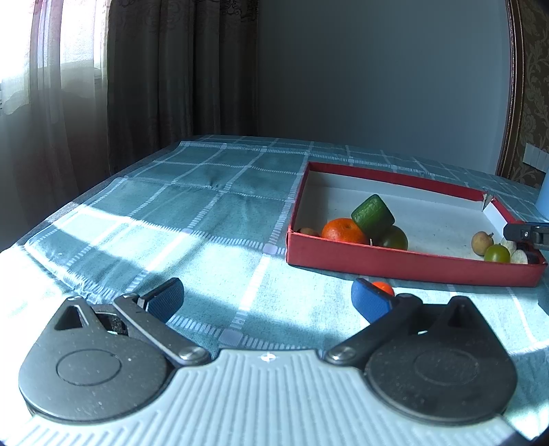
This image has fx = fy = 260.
Q1. Where along the depth axis is the green fruit at 394,238, counting from the camera? Round it.
A1. 0.21 m.

Q2. quick q: the counter at 205,213 under 0.6 m from the cam?
A2. Yes.

Q3. Next, the distance between the green chunk at 372,214 and the counter at 205,213. Round it.
A3. 0.19 m.

Q4. What's nearer the camera in this picture, pixel 258,31 or pixel 288,306?
A4. Pixel 288,306.

Q5. How far is the green chunk at 372,214 from me, looking through this camera? Round it.
A5. 0.20 m.

Q6. Say the depth of pixel 125,221. Round it.
A6. 0.27 m.

